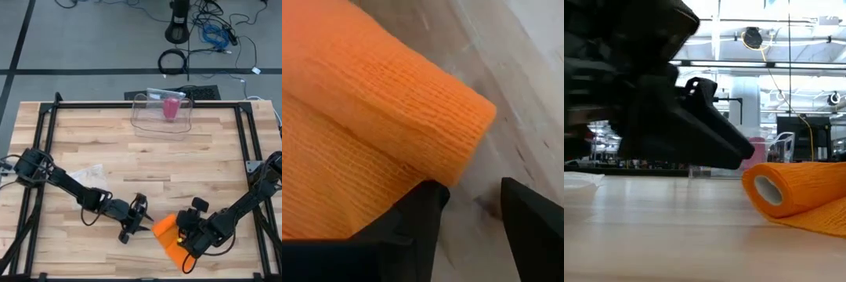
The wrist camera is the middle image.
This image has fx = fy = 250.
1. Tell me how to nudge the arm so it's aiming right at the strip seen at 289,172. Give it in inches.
left 3.0 inches; up 0.3 inches
